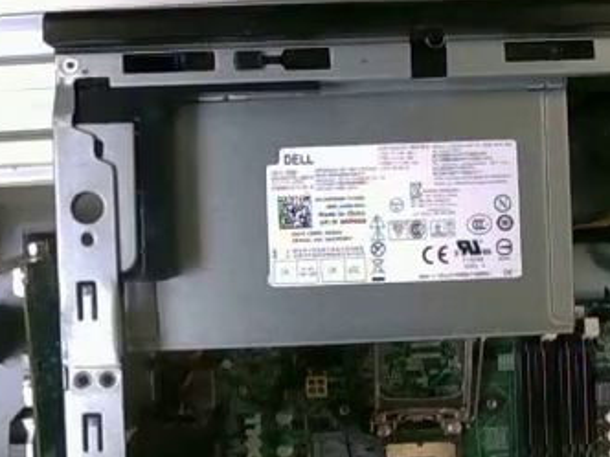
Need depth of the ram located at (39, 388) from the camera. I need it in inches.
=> 11.8 inches from the camera.
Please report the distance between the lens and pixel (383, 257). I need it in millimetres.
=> About 224 millimetres from the camera.
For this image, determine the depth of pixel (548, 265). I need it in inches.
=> It's about 8.9 inches away.
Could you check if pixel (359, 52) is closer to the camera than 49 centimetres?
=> Yes
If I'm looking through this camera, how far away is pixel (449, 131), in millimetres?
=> It's roughly 225 millimetres from the lens.
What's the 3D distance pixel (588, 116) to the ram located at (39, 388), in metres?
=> Roughly 0.297 metres in a straight line.
